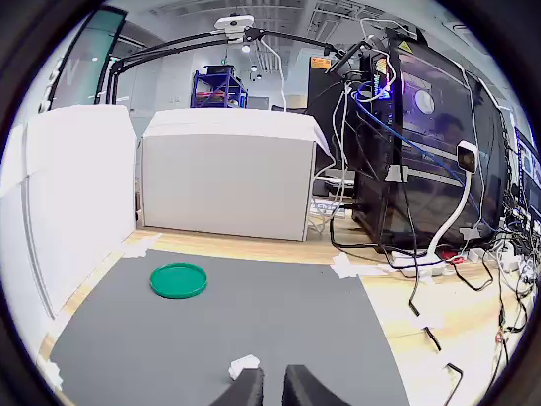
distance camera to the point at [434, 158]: 44.5 cm.
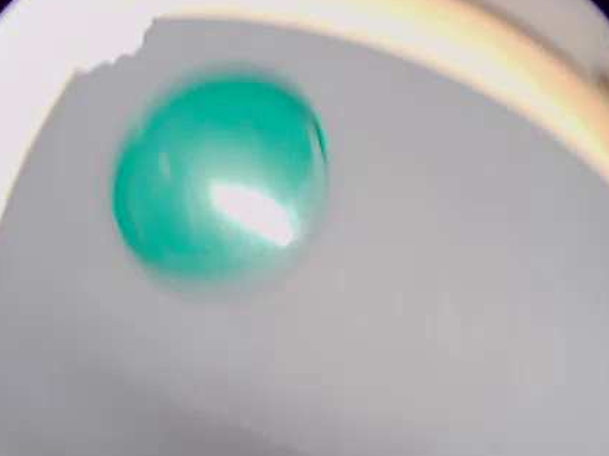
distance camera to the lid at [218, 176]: 15.1 cm.
